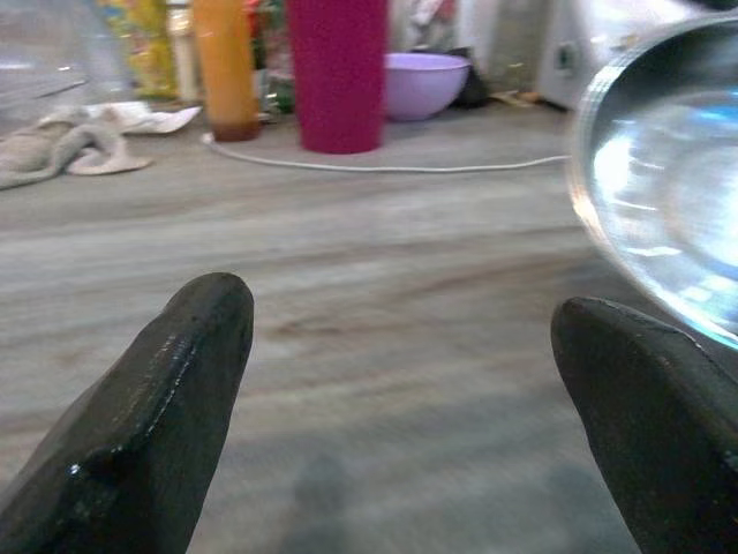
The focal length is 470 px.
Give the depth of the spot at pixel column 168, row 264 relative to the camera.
~25.0cm
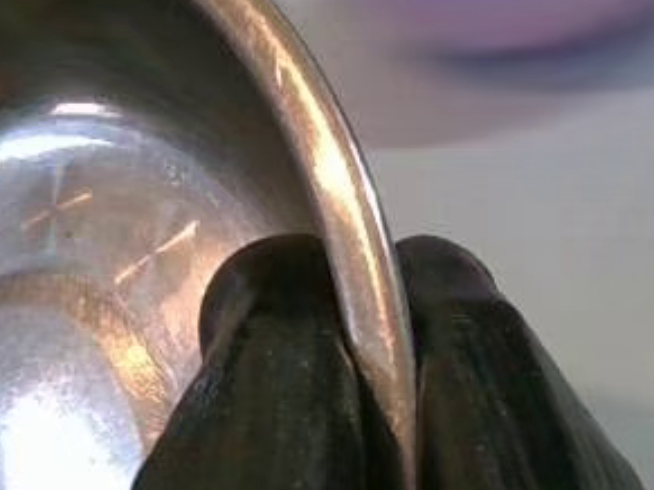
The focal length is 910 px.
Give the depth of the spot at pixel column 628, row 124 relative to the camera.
~24.8cm
